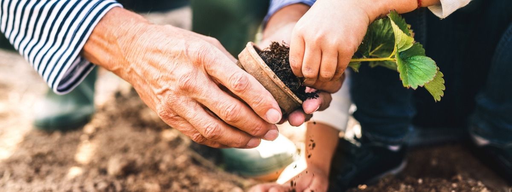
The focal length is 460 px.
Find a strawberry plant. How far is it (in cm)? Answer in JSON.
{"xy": [399, 54], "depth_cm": 40.3}
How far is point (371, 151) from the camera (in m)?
0.603
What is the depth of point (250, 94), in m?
0.412
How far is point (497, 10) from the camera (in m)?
0.519
